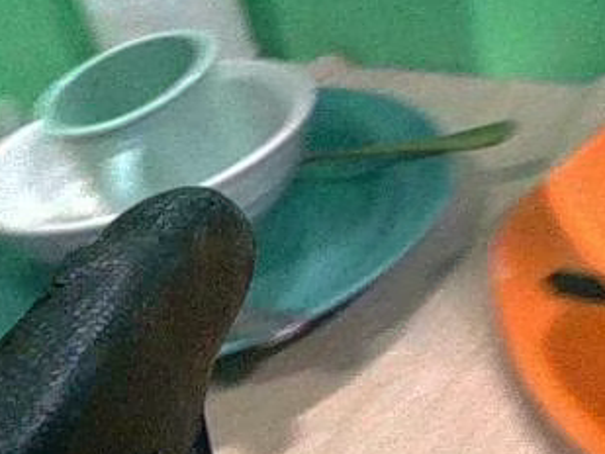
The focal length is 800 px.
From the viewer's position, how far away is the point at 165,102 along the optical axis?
325 millimetres

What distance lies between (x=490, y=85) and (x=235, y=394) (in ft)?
0.867

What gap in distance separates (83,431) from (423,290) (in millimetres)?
273

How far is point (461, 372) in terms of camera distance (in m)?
0.290

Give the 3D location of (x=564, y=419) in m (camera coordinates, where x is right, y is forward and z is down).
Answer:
(0.080, 0.238, 0.059)

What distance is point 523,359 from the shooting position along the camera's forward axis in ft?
0.855

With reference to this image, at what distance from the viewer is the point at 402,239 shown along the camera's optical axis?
1.052 feet

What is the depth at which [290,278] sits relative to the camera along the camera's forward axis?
0.345m

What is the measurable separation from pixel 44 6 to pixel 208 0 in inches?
4.77

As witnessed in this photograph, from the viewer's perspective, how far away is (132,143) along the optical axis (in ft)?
1.084

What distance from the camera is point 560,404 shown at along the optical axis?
24.3cm

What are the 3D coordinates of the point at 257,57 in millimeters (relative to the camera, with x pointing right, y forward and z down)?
(-32, 580, -123)

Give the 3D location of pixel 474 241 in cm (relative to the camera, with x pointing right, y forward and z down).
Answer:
(7.6, 34.6, 0.7)

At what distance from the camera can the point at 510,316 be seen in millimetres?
281

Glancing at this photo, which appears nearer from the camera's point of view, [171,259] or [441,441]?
[171,259]

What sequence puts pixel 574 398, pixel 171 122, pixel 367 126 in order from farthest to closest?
1. pixel 367 126
2. pixel 171 122
3. pixel 574 398

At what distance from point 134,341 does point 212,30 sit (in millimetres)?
488

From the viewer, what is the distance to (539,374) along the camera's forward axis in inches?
10.04

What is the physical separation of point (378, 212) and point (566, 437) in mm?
149

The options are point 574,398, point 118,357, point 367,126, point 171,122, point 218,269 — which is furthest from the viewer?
point 367,126

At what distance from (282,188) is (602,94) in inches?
8.03

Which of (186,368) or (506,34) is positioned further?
(506,34)

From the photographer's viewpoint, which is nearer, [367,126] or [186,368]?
[186,368]
